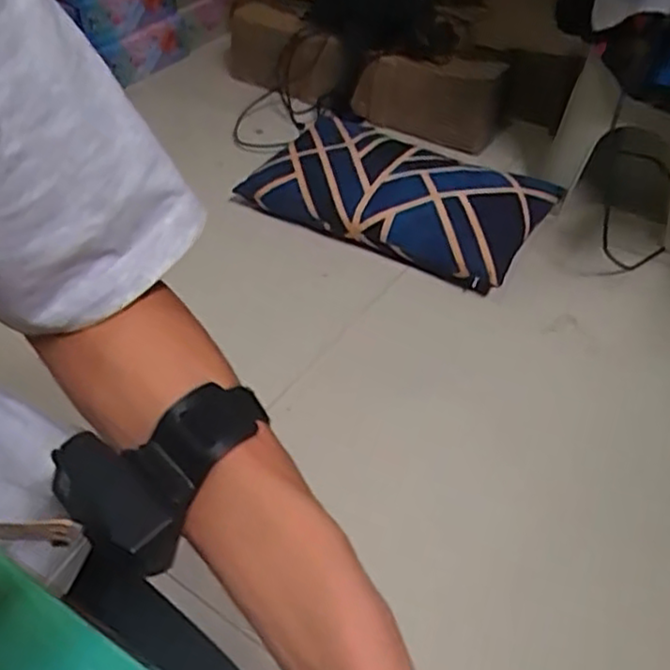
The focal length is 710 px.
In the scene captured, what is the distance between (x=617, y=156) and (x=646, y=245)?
186mm

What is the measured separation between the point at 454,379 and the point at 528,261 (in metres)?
0.223

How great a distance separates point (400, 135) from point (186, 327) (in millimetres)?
1019

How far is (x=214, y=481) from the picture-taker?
327 mm

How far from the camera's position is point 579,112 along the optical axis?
1120 millimetres

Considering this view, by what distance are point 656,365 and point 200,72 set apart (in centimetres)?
106.2

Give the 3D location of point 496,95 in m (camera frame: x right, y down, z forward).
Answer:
(0.278, -0.412, 1.203)

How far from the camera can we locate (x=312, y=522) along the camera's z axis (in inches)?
12.51

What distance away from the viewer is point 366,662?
29.2cm

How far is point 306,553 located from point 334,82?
1193 mm

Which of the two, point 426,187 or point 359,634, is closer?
point 359,634

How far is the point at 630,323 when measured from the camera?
39.95 inches

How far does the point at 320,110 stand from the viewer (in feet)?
4.344

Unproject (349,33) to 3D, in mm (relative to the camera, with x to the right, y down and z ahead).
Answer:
(28, -577, 1337)

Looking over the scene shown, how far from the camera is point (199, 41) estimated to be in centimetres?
148.3

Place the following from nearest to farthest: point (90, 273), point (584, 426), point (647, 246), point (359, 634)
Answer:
1. point (359, 634)
2. point (90, 273)
3. point (584, 426)
4. point (647, 246)

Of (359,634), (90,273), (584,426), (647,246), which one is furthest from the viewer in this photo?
(647,246)

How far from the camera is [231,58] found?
143.9cm

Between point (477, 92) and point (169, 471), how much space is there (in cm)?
106.3

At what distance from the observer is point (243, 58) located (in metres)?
1.425

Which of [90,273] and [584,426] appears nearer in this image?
[90,273]

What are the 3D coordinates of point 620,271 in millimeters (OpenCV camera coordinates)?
(434, -97, 1073)

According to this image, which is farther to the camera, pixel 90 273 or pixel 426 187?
pixel 426 187
